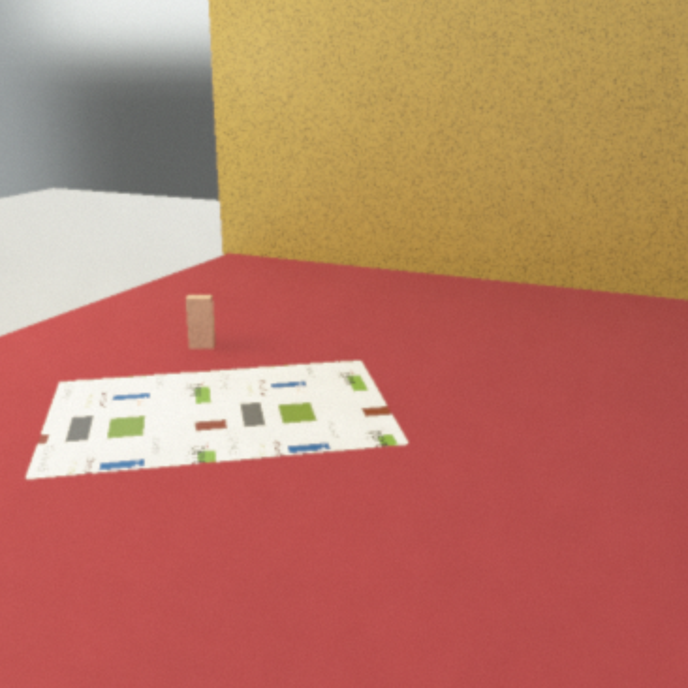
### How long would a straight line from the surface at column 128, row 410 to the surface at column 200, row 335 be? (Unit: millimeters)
176 millimetres

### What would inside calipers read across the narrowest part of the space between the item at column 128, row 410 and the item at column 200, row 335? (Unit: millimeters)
71 millimetres

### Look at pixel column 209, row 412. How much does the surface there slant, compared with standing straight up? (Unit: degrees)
90 deg

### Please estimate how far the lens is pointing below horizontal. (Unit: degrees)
18 deg

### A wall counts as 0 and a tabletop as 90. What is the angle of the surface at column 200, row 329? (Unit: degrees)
0 deg

